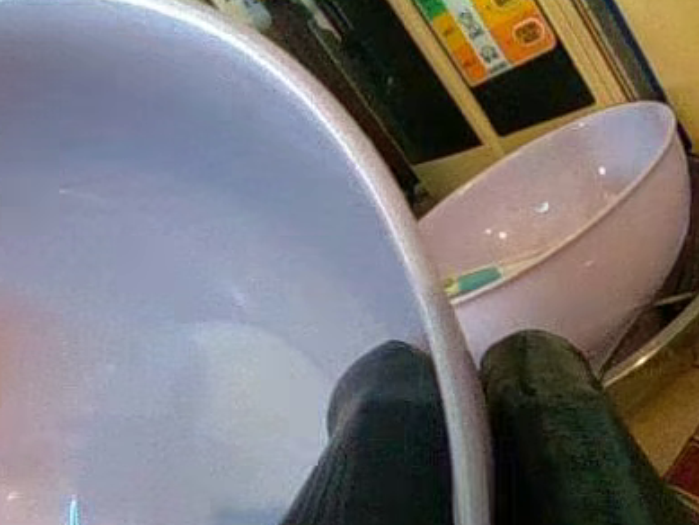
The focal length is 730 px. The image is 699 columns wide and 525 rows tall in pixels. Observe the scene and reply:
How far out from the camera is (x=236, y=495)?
125 mm

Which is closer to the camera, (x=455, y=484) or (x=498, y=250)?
(x=455, y=484)

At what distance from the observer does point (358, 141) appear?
2.92 inches

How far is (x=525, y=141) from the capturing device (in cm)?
38.5

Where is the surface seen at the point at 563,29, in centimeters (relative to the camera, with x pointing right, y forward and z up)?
(9.6, 32.4, 10.4)

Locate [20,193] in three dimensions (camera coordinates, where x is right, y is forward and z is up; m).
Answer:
(-0.053, 0.123, 0.011)

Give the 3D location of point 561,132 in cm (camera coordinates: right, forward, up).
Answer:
(10.2, 34.5, 6.2)

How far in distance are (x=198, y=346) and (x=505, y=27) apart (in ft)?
0.893

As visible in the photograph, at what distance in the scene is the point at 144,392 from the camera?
133 mm

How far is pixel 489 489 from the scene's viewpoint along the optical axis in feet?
0.213

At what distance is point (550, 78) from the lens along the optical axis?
0.347 m

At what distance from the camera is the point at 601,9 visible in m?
0.306

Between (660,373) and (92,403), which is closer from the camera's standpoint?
(92,403)

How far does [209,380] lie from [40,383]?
1.38 inches

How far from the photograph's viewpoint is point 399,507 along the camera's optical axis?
0.059 m

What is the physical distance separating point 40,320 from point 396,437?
92 mm

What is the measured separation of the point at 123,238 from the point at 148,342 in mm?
20

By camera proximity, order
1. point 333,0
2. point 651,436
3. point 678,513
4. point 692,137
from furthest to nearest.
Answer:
point 333,0
point 692,137
point 651,436
point 678,513

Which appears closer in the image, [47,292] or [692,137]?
[47,292]

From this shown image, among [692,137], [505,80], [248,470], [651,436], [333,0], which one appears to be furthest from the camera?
[333,0]

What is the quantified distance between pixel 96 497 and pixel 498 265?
236 millimetres

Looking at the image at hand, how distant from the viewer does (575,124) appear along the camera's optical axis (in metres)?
0.338
